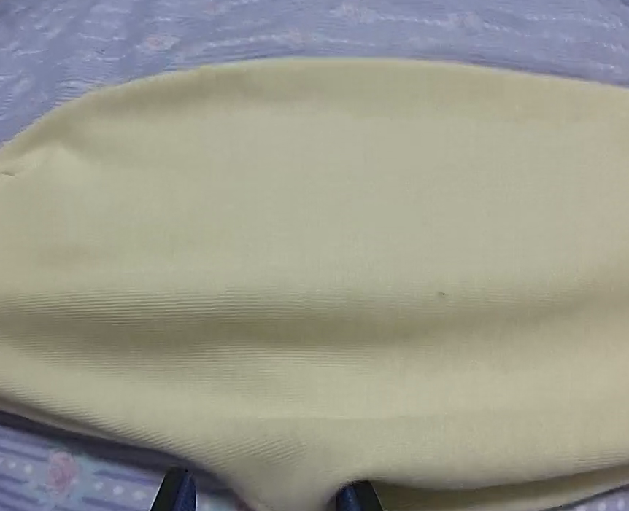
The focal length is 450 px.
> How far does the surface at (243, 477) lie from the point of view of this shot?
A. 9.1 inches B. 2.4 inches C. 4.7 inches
C
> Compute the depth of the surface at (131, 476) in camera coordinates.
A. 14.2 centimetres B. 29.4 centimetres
A
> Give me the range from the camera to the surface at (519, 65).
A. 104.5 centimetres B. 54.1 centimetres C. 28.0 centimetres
C
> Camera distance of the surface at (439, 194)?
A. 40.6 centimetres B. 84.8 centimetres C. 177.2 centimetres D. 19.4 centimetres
D
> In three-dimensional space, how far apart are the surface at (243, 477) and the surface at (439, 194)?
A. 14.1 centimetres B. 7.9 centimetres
A
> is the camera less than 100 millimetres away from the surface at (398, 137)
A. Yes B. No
B
